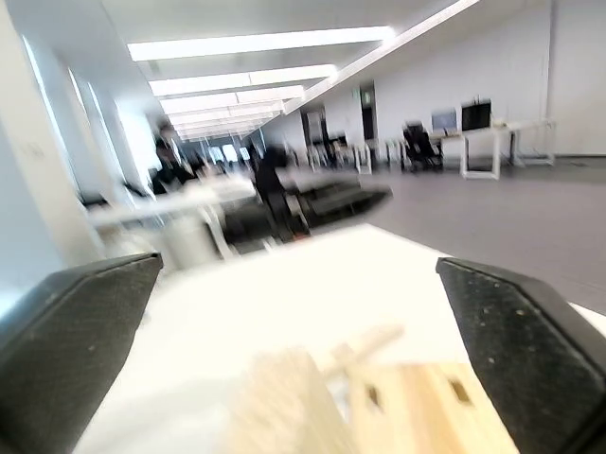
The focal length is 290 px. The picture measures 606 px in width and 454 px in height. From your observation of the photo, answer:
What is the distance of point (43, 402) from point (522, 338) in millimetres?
103

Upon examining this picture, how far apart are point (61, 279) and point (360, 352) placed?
330 mm

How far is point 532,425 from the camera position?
6.5cm

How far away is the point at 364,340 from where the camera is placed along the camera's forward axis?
365mm

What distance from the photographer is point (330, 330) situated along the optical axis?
1.379 ft

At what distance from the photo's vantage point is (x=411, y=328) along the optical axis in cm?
39.8

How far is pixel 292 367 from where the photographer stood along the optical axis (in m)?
0.201

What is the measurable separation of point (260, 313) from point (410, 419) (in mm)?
293

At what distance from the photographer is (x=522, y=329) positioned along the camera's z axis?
0.066m

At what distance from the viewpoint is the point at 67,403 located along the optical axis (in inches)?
2.44

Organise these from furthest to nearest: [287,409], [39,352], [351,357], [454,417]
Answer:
[351,357] → [454,417] → [287,409] → [39,352]

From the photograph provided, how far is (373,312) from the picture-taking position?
17.55 inches

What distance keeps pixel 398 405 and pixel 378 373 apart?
3.8 centimetres

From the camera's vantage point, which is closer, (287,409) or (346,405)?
(287,409)

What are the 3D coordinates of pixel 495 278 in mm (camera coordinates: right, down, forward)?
(49, 9, 73)

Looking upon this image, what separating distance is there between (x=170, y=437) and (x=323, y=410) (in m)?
0.191

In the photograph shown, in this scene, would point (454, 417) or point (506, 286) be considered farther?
point (454, 417)

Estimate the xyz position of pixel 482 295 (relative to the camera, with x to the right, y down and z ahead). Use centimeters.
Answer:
(4.8, 1.4, 7.7)

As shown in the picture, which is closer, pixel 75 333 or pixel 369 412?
pixel 75 333

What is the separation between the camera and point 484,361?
3.03 inches

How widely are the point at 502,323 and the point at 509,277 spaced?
0.45 inches

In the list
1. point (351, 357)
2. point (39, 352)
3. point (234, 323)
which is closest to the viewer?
point (39, 352)

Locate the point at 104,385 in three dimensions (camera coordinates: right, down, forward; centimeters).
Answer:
(-5.0, 3.6, 7.3)
